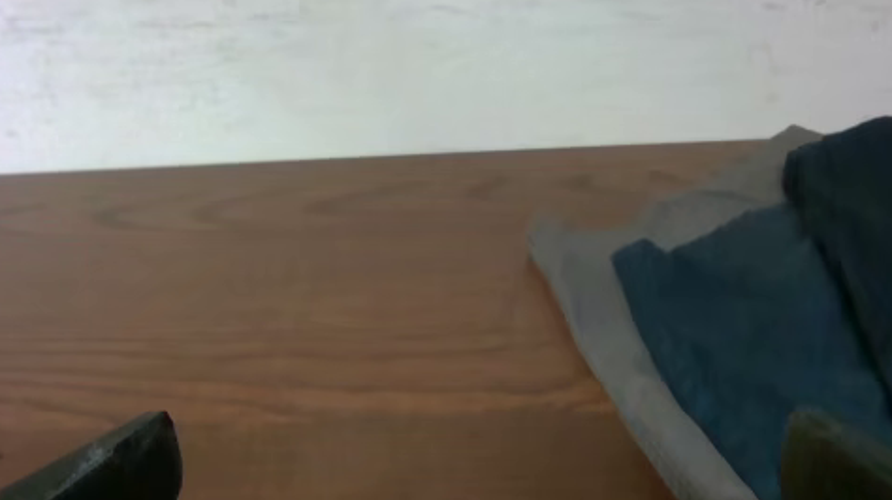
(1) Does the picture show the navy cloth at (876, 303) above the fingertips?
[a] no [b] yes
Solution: b
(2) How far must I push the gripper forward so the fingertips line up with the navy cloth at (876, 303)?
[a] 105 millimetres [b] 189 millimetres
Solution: b
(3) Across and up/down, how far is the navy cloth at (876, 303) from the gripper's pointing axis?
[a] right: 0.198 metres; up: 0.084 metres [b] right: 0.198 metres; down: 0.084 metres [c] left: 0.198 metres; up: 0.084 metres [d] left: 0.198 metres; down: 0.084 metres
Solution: b
